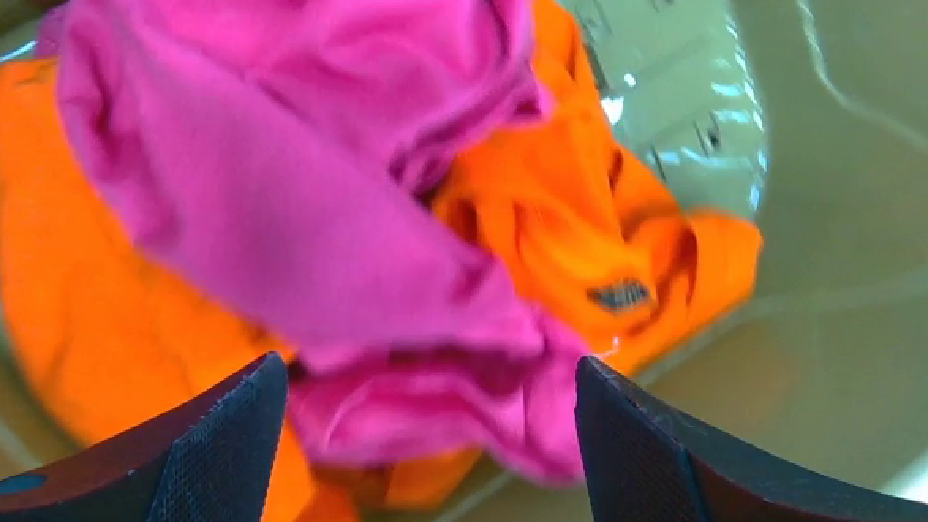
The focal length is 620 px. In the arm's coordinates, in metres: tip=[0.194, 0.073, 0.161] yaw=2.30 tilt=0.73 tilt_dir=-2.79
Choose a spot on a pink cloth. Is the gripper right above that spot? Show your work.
Pink cloth: pixel (280, 71)
Going straight down, the gripper lands at: (399, 346)
Gap right in the picture ≈ -0.028 m
Gap up in the picture ≈ 0.075 m
Picture right, in the arm's axes = (cos(yaw), sin(yaw)) = (cos(2.30), sin(2.30)) = (-0.666, 0.746)
Picture up, in the arm's axes = (-sin(yaw), cos(yaw)) = (-0.746, -0.666)
Move = gap right × picture right + gap up × picture up = -0.028 × (-0.666, 0.746) + 0.075 × (-0.746, -0.666) = (-0.037, -0.071) m
Target = tip + move = (0.194, 0.073) + (-0.037, -0.071) = (0.157, 0.002) m
Length of the move = √((-0.037)² + (-0.071)²) = 0.080 m
Lined up (within 0.02 m)? 0.080 ≥ 0.02, so no
